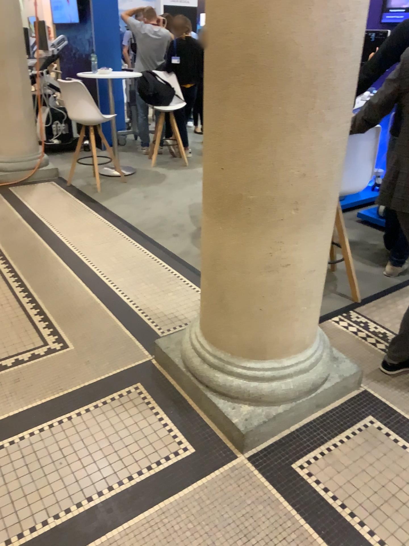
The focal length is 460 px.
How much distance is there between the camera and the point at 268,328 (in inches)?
71.5

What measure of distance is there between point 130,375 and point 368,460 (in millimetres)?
1112

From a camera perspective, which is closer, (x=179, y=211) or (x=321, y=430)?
(x=321, y=430)

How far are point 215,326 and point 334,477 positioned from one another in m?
0.73

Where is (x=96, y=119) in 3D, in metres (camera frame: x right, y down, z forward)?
(-1.10, -1.52, 4.57)

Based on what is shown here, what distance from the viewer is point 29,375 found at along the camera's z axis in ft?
7.17

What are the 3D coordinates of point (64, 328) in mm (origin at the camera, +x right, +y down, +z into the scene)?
(-787, 317, 2537)

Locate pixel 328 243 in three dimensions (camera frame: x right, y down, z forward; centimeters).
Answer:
(47, -11, 174)

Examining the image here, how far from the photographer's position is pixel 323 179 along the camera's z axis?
1.59 meters

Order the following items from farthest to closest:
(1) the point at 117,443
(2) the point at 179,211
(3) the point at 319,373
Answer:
(2) the point at 179,211 > (3) the point at 319,373 > (1) the point at 117,443

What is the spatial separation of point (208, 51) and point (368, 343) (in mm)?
1713

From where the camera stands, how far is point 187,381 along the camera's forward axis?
6.75ft

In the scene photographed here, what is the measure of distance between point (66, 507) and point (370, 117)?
197 centimetres

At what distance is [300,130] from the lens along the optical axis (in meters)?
1.47

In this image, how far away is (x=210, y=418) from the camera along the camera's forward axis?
1.94 metres

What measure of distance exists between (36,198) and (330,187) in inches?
145

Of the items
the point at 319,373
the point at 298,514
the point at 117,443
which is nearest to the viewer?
the point at 298,514

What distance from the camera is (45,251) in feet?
11.3

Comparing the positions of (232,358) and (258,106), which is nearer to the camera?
(258,106)

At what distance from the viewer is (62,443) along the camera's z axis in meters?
1.83

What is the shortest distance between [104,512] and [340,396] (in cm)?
113

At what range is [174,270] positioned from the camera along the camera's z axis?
10.5 ft

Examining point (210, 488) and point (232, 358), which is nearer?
point (210, 488)
